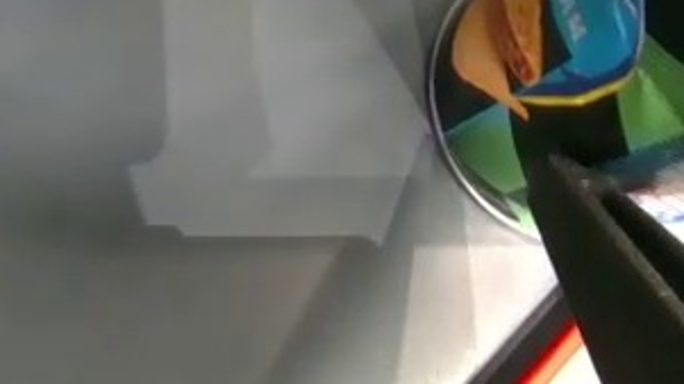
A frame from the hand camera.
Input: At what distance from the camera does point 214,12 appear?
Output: Point 214,12 sits about 0.164 metres away.
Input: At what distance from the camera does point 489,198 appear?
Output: Point 489,198 sits about 0.169 metres away.
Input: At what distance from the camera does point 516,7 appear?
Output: Point 516,7 sits about 0.145 metres away.
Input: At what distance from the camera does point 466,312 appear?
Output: Point 466,312 sits about 0.164 metres away.
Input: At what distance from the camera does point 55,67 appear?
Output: Point 55,67 sits about 0.154 metres away.
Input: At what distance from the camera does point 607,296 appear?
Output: Point 607,296 sits about 0.113 metres away.
